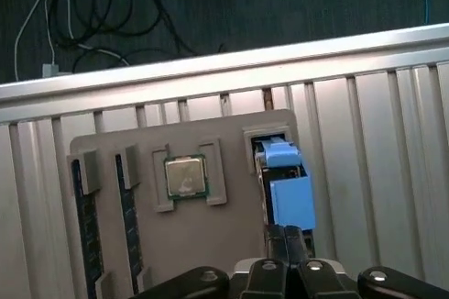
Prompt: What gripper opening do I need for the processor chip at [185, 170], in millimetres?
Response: around 35 millimetres

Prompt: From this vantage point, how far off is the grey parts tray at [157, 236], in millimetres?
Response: around 330 millimetres

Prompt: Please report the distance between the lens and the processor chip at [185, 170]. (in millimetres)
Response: around 319 millimetres

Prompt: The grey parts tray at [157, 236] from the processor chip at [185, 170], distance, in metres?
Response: around 0.070 metres

